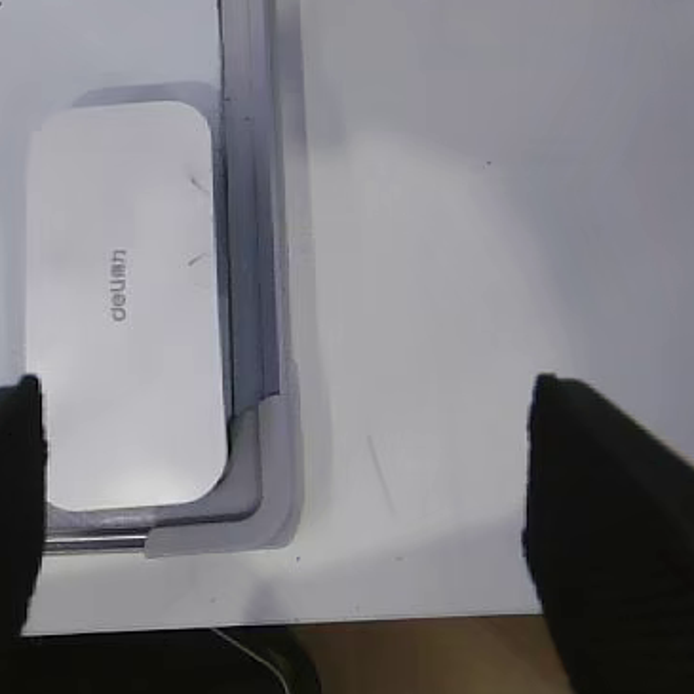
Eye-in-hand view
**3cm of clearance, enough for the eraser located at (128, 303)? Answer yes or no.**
No

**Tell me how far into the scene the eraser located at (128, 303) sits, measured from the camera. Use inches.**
~11.6in

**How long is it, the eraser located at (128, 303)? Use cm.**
~13.3cm

